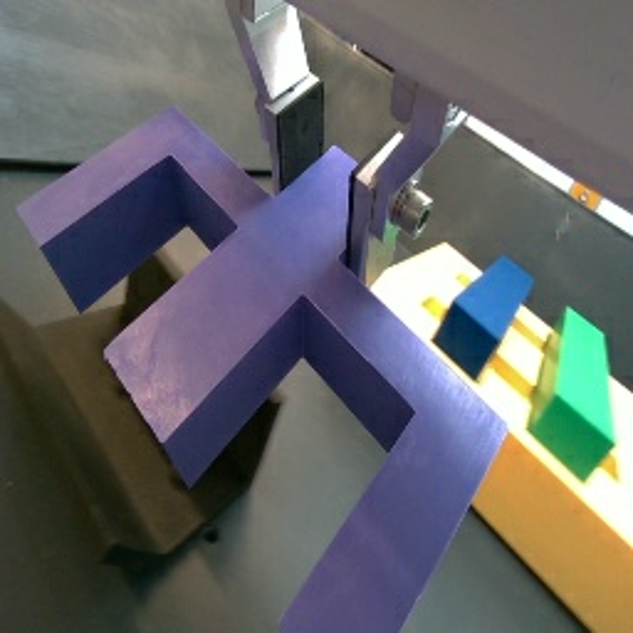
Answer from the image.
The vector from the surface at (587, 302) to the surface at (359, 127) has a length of 350 mm.
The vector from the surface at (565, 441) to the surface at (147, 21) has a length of 465 mm.
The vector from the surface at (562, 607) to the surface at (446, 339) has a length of 142 mm.
